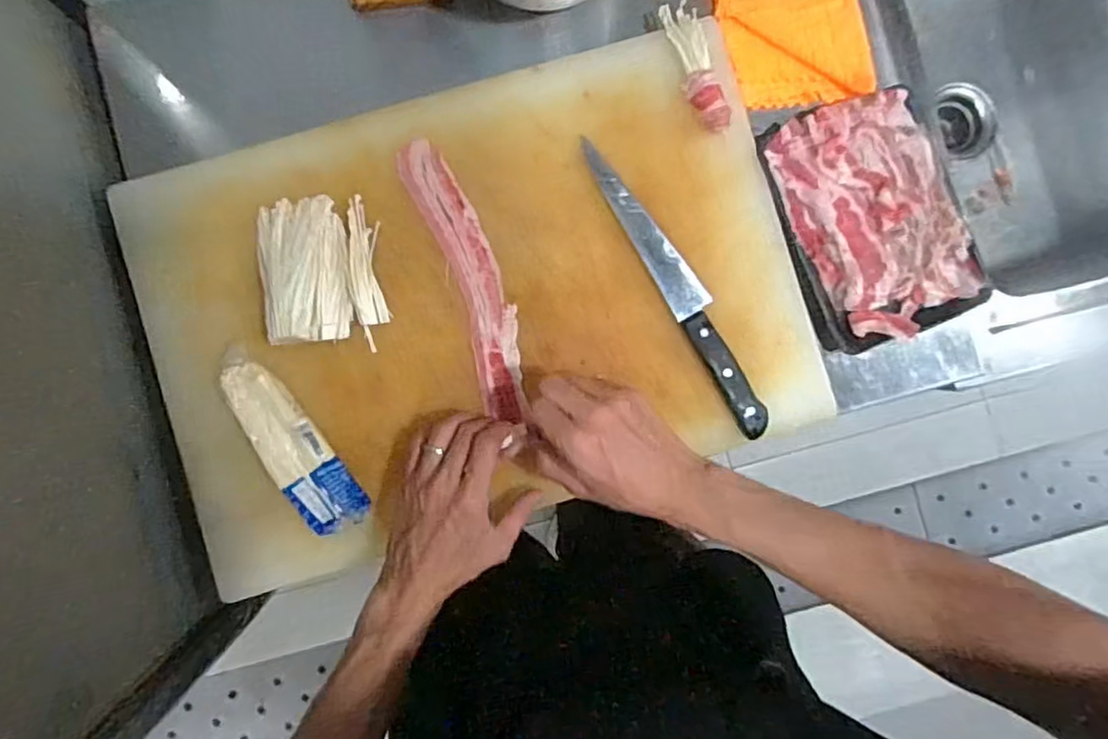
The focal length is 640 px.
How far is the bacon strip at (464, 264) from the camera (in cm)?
59.1
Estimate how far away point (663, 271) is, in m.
0.579
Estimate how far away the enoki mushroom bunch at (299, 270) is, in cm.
57.3
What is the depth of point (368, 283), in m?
0.583
